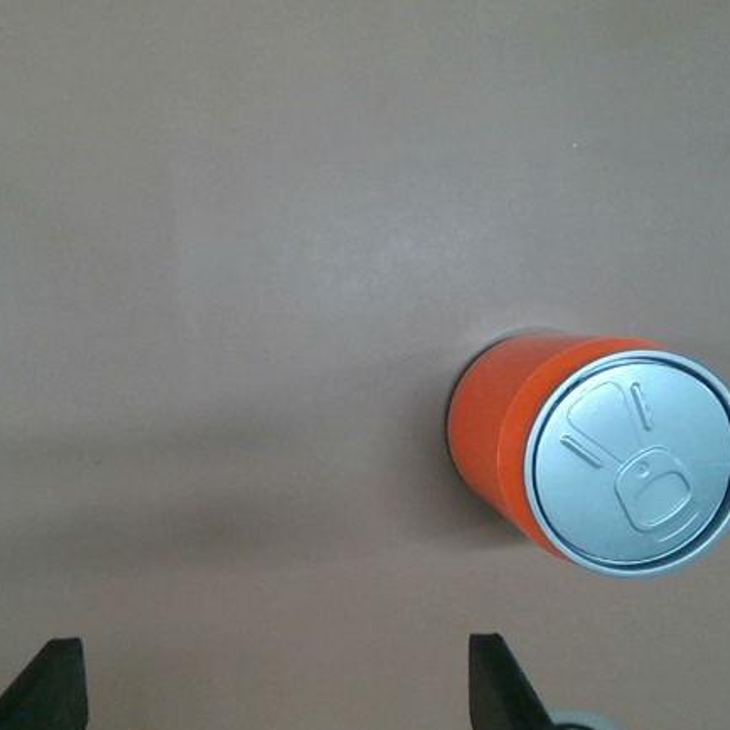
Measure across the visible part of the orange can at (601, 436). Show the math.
Real size ≈ 16.4 cm
Opposite edges: (550, 552), (645, 341)
Size in pixels = sqrt((645 - 550)^2 + (552 - 341)^2) = 231 px
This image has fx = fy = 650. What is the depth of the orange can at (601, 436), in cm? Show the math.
Distance = focal length * real size / size in pixels = 650 * 16.4 / 231 = 46.1 cm
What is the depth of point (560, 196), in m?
0.630
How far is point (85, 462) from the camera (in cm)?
65.1
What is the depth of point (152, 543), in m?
0.664
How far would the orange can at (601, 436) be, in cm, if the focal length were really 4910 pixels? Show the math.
Distance = focal length * real size / size in pixels = 4910 * 16.4 / 231 = 348.6 cm
